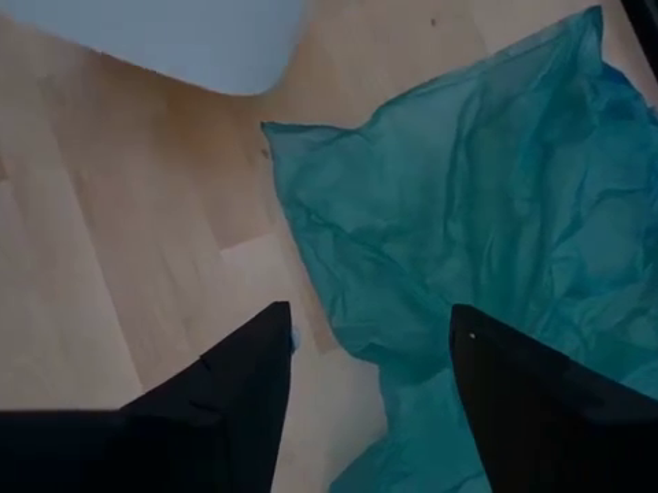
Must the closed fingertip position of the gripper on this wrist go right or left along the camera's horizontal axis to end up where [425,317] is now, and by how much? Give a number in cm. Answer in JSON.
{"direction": "right", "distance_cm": 5.4}

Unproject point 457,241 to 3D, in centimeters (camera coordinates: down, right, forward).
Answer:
(-0.3, 9.2, 31.2)

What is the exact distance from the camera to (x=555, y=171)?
27.1 centimetres

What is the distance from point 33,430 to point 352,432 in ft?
0.986

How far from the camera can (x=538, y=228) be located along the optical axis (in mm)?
282

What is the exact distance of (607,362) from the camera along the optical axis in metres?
0.291

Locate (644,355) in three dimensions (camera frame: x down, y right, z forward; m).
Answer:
(0.076, 0.220, 0.294)

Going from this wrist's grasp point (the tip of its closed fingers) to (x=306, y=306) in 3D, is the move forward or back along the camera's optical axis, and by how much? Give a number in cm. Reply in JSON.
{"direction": "forward", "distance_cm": 20.5}

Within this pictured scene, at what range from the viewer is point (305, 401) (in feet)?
1.015

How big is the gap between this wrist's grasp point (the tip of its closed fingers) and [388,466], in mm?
197

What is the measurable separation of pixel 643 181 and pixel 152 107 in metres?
0.344

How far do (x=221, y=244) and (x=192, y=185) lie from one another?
0.049 metres

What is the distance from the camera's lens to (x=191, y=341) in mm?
305

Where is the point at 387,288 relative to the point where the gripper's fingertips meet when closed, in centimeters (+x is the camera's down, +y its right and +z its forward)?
(1.1, 2.8, 20.3)

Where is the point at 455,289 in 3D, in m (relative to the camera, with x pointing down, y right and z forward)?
(0.031, 0.091, 0.310)

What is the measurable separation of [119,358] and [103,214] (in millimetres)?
102

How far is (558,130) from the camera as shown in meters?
0.268

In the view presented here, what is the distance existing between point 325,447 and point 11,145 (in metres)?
0.312

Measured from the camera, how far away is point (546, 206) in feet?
0.911

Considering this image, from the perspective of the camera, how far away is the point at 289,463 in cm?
30.5

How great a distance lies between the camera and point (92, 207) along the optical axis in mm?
314

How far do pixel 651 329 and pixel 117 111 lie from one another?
420mm
